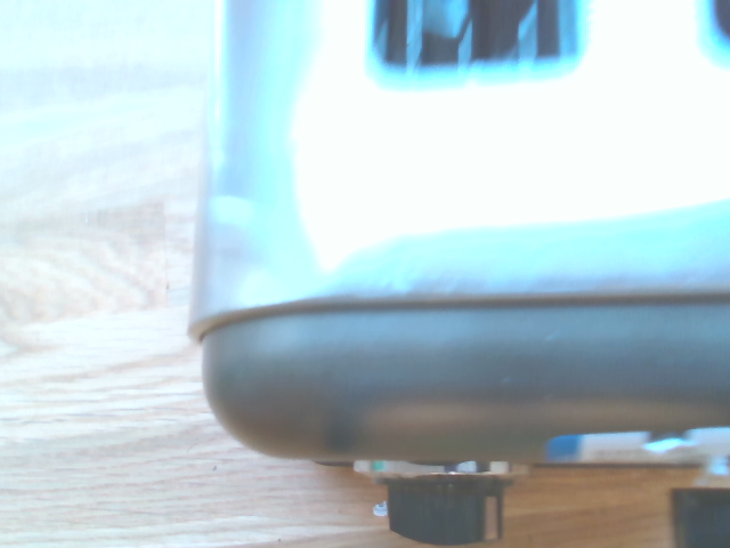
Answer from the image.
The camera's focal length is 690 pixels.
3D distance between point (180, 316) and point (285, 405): 18.3cm.
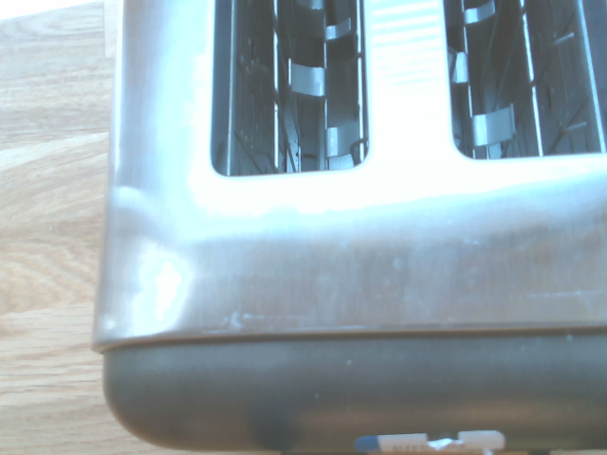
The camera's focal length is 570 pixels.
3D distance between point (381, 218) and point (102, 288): 6.7cm.
